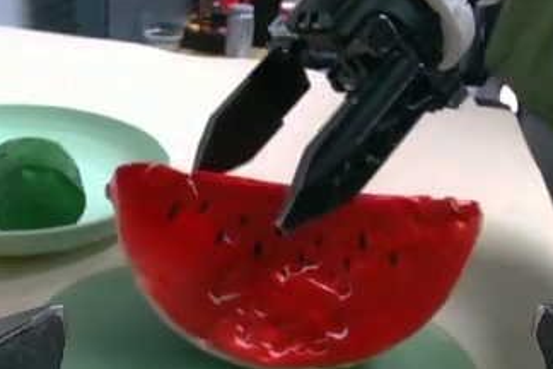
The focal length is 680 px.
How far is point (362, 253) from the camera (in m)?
0.277
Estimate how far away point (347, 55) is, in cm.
26.5
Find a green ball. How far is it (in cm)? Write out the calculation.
Position in the image: (33, 181)
Edge pixels: (34, 139), (34, 228)
Size in the image = 228 − 139 = 89 px
Physical size ≈ 4.9 cm
Depth = focal length × physical size ÷ size in the image = 680 × 4.9 ÷ 89 = 37.4 cm
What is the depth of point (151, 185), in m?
0.270
